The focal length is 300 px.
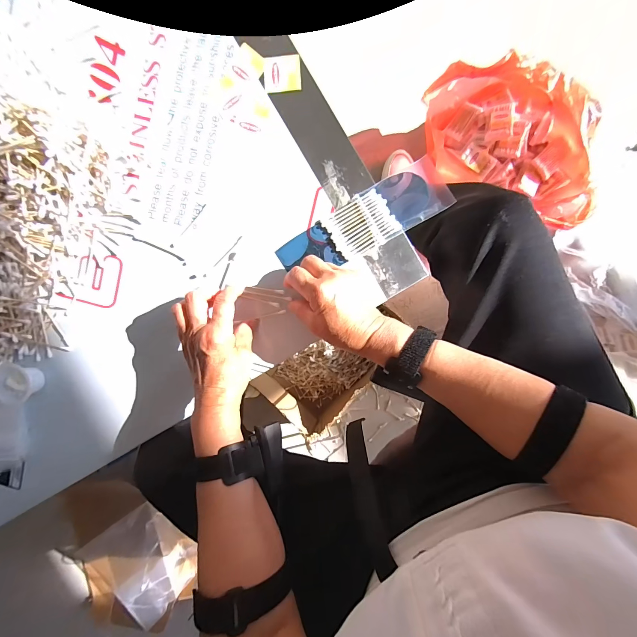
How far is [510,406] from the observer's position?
23.8 cm

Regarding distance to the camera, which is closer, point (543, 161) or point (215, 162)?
point (215, 162)

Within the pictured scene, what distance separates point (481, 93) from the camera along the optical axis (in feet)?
2.24

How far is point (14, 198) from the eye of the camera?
13.44 inches

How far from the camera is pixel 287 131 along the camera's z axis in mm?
364

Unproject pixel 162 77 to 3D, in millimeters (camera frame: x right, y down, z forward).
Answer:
(-193, -297, 369)

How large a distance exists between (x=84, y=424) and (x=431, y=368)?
0.46 metres

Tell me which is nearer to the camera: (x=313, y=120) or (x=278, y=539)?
(x=278, y=539)

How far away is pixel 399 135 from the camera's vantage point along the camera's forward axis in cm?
78.8

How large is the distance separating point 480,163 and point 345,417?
2.336 ft

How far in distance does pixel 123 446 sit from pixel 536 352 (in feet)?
1.70

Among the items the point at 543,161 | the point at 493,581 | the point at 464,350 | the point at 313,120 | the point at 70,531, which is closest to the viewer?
the point at 493,581

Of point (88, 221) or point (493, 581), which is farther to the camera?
point (88, 221)

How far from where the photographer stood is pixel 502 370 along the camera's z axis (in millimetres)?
257

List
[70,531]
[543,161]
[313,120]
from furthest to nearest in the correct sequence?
[70,531] > [543,161] > [313,120]

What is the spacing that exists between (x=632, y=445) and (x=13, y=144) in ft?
2.00

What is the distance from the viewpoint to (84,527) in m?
0.97

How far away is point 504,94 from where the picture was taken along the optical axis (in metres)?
0.67

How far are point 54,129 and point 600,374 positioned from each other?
642 mm

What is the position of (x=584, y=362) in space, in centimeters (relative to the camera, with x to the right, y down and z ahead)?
(27.3, 4.5, 30.6)

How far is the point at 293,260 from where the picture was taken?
1.219 ft

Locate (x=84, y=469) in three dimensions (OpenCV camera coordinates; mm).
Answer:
(-324, 209, 413)
